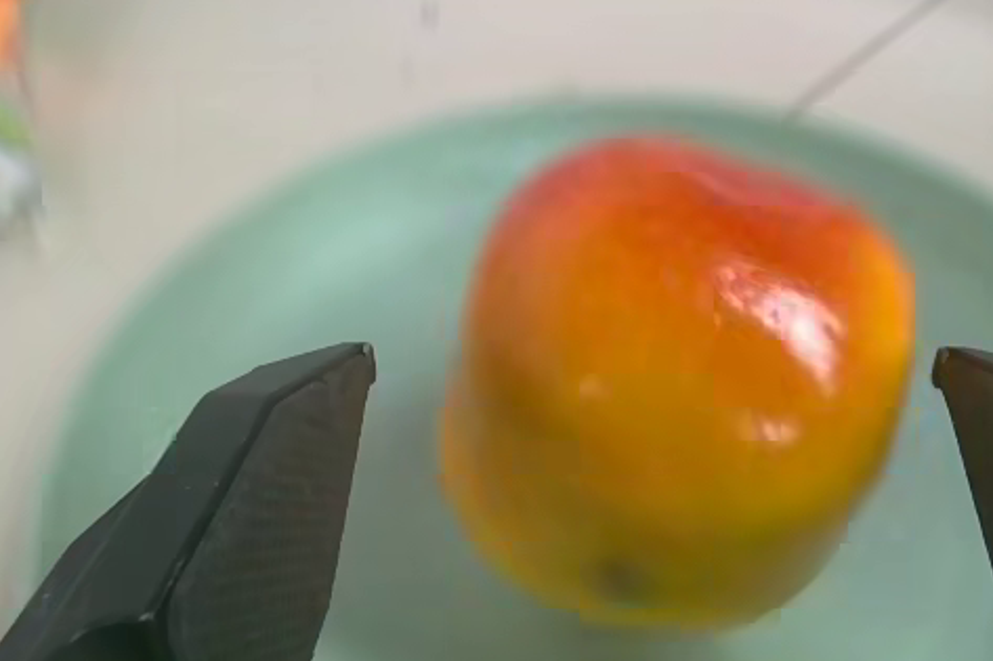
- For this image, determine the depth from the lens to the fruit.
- Roughly 0.090 m
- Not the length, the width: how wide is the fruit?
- Roughly 0.053 m
